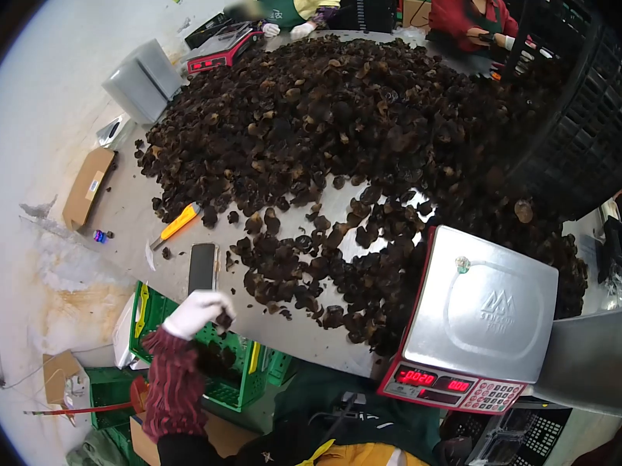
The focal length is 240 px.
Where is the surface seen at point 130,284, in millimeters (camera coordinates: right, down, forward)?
(-1316, 348, 1335)

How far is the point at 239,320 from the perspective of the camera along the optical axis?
0.47 m

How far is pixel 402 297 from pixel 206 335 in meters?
0.83

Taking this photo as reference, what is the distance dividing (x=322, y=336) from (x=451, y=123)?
0.50 meters

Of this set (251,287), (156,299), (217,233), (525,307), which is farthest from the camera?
(156,299)

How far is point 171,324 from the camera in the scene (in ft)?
0.99

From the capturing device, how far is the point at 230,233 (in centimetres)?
54.5

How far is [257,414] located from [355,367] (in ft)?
2.34

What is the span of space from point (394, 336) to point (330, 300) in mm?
144

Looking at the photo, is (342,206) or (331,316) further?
(342,206)

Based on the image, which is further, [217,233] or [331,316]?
[217,233]

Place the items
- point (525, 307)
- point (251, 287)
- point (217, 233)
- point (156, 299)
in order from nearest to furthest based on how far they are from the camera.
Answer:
point (525, 307)
point (251, 287)
point (217, 233)
point (156, 299)

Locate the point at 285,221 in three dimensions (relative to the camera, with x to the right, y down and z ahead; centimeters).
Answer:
(-5.7, -2.7, 53.4)

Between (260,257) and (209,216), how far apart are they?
188 mm

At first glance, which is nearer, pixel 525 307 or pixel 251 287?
pixel 525 307

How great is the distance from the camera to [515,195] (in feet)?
1.22

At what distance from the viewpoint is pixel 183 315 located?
316 millimetres

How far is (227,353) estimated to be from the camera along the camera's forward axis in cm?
84.4

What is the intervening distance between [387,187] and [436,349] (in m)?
0.34

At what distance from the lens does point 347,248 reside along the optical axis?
47.9cm

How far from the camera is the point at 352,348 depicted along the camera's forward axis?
408 millimetres

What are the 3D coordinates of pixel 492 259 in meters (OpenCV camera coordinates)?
(0.301, 0.040, 0.313)

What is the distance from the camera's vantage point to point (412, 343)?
298 millimetres
